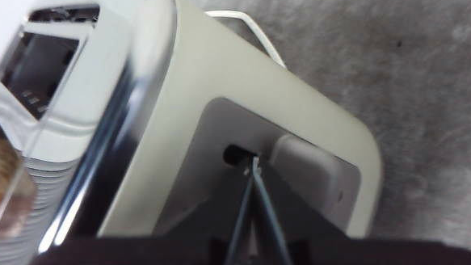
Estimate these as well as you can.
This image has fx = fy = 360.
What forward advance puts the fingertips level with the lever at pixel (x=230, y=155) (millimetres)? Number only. 10
